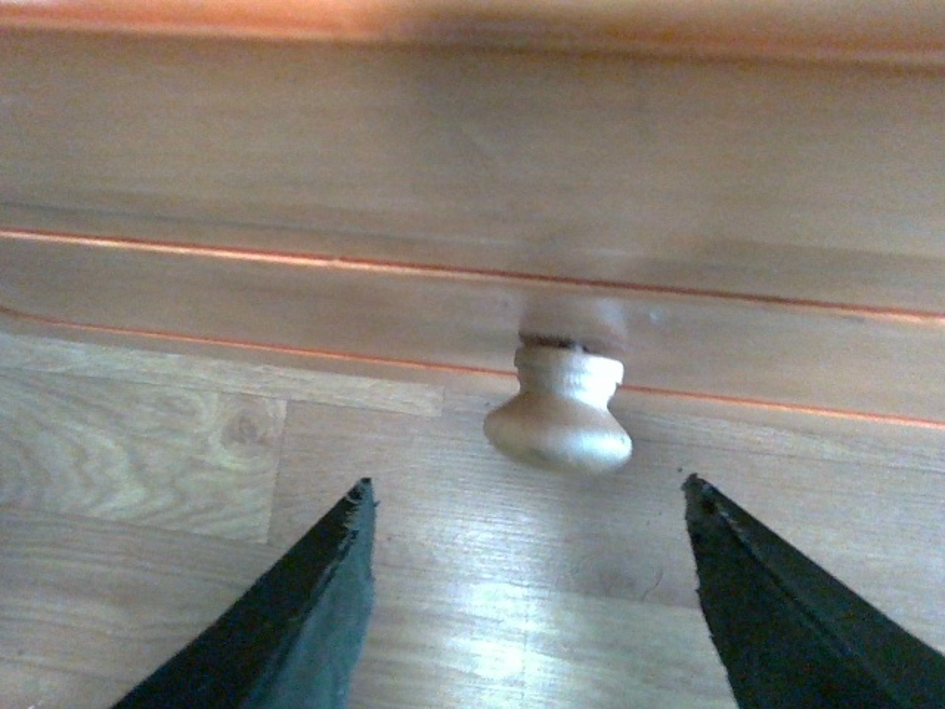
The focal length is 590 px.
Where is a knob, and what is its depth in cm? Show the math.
Pixel: (555, 424)
Edges: (556, 468), (561, 345)
Apparent size = sqrt((561 - 556)**2 + (468 - 345)**2) = 123 px
Actual size ~ 1.9 cm
Depth = focal length * actual size / apparent size = 590 * 1.9 / 123 = 9.1 cm
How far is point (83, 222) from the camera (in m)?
0.08
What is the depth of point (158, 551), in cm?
43.7
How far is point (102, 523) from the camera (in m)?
0.45
